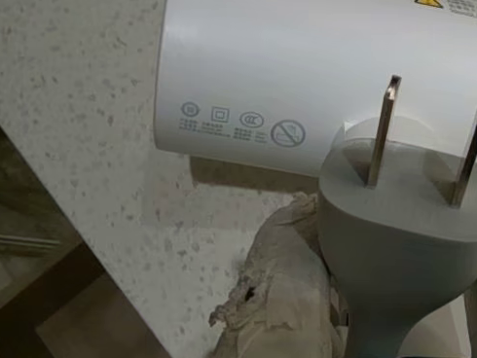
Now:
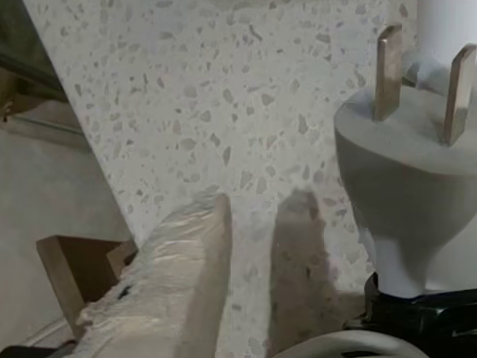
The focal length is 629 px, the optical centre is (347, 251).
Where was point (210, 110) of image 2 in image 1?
[90, 94]
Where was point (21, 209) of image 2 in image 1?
out of view
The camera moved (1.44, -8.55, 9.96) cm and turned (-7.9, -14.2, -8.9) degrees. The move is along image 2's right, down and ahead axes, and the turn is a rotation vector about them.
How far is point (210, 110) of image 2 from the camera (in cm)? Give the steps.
In image 1: (90, 94)
Lens distortion: small
Corrected for the turn = (90, 94) rotated by (7.9, 14.2, 8.9) degrees = (283, -15)
Shift in y = -15 - 110 = -125 px
Pixels from centre = -15 - 251 = -266 px
Depth = (focal length * move down - pixels from centre * move ahead) / shift = (629 * (-8.55) - (-266) * 9.96) / (-125) = (-5377.95 - (-2649.36)) / (-125) = -2728.59 / (-125) = 21.8 cm
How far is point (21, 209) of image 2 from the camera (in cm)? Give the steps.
In image 1: out of view, so can't triangulate
Depth: about 112.5 cm
